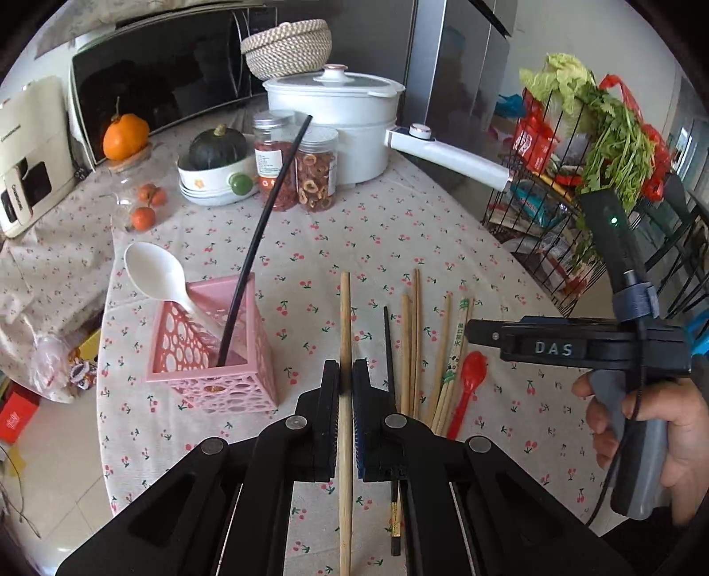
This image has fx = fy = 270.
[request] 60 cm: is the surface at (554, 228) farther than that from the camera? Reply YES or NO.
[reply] NO
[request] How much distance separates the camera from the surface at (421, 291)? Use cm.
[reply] 31.8 cm
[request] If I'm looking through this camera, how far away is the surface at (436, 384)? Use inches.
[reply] 9.5 in
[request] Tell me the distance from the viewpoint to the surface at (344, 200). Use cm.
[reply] 41.9 cm
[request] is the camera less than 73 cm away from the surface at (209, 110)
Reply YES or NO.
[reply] YES
